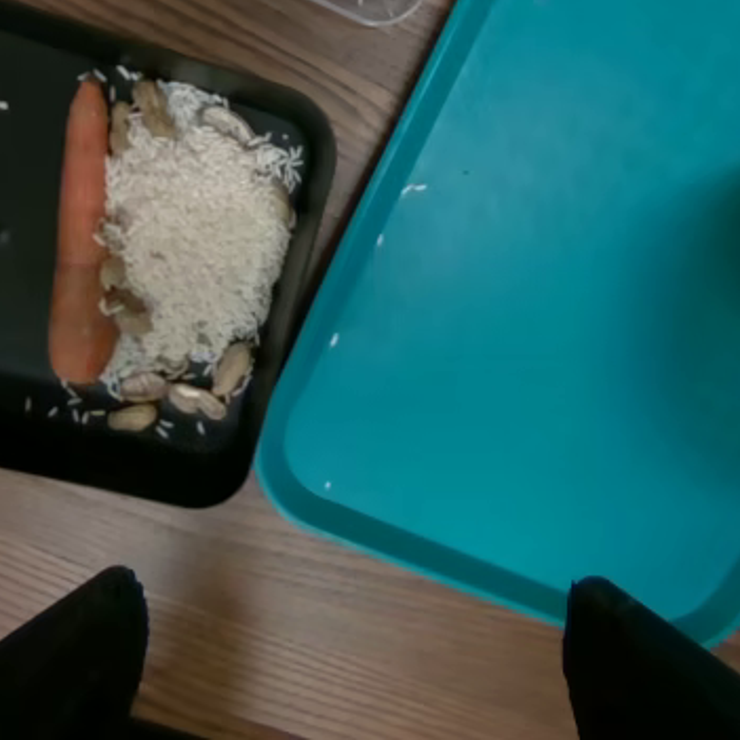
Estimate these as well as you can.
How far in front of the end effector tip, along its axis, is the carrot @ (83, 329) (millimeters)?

about 197 mm

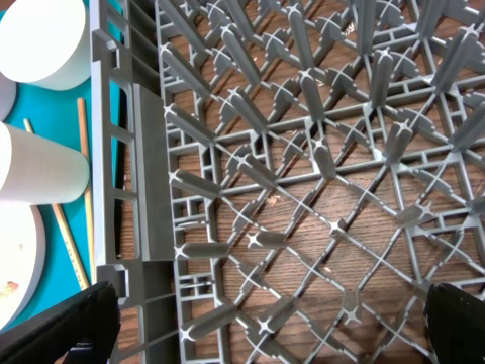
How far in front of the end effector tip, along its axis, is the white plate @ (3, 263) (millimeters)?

about 208 mm

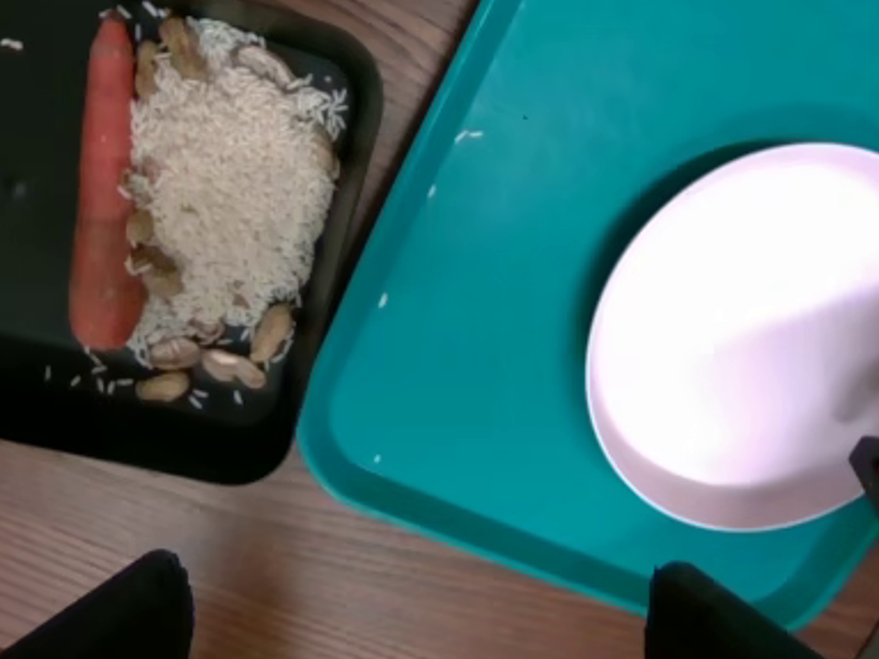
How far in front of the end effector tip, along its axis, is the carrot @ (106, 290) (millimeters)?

about 196 mm

